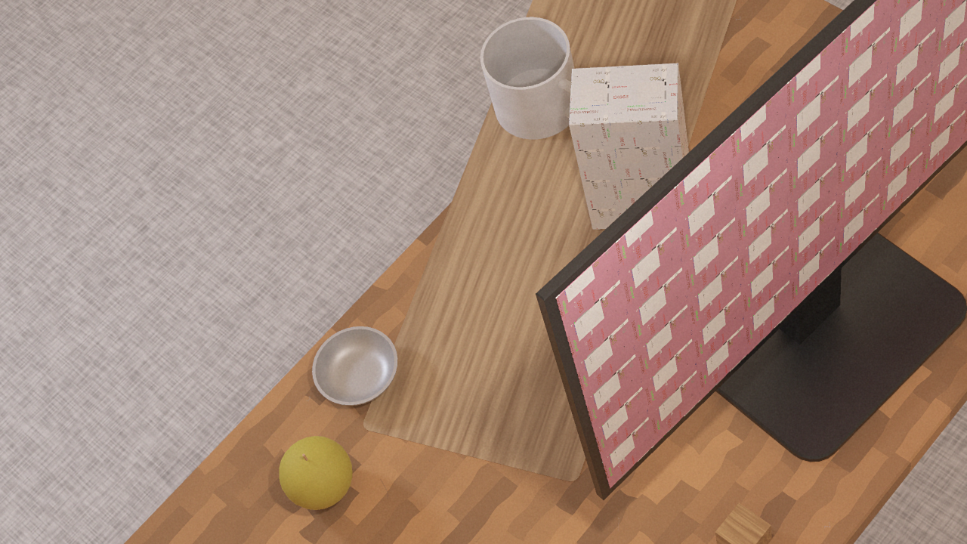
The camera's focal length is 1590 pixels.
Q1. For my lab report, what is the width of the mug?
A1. 0.3 feet

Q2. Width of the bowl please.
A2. 0.3 feet

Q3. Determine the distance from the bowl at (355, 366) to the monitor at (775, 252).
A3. 1.5 feet

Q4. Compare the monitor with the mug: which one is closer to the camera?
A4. the monitor

